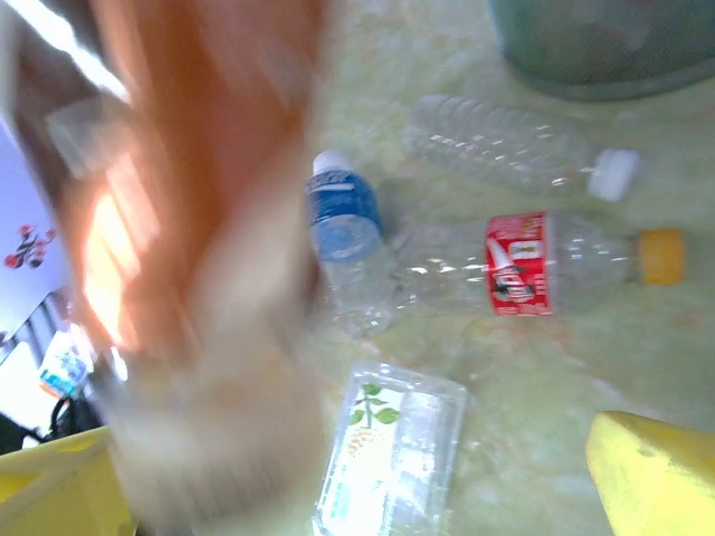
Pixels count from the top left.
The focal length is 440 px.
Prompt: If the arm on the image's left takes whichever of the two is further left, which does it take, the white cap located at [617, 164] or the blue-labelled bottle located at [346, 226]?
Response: the blue-labelled bottle

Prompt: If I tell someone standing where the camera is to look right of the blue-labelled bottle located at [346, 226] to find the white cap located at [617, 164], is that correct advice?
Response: yes

